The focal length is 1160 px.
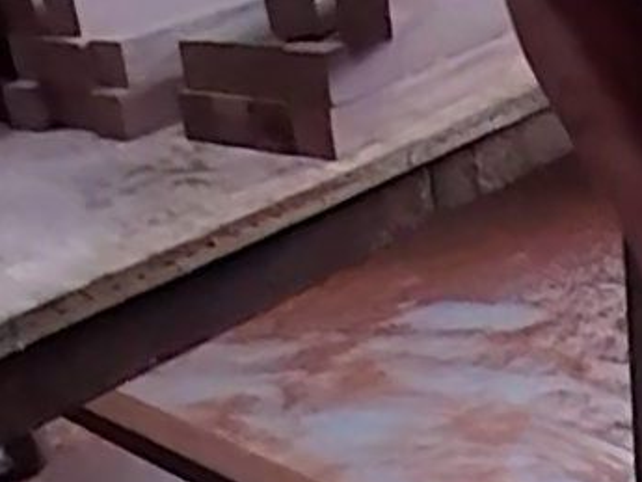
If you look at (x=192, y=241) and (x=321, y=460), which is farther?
(x=321, y=460)

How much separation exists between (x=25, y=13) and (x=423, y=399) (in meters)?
1.176

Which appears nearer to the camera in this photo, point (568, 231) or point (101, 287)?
point (101, 287)

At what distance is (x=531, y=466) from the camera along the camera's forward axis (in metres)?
1.620

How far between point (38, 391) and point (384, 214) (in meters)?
0.221

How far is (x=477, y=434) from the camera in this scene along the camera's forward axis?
1.706 m

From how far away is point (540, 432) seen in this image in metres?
1.703

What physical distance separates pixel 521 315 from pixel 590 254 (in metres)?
0.215

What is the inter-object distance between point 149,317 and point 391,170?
0.166 m

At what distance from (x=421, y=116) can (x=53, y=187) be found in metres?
0.212

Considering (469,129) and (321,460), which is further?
(321,460)

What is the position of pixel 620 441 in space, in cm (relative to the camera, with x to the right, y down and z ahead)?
(42.2, 28.3, 162.2)

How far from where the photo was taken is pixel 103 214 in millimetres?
583

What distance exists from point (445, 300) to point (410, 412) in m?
0.359

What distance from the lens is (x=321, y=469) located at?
1.664 metres

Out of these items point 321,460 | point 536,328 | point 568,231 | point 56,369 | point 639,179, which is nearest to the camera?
point 639,179

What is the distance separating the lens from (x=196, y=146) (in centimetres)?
67.2

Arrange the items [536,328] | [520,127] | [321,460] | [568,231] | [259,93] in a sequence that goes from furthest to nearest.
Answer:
[568,231], [536,328], [321,460], [520,127], [259,93]

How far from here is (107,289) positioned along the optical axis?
512 mm

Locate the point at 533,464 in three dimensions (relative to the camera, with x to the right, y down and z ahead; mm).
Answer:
(299, 315, 1623)

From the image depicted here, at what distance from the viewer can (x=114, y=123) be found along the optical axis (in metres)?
0.715

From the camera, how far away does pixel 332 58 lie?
0.598 meters

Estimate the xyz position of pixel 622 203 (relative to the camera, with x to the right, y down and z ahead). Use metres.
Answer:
(0.111, -0.014, 0.423)
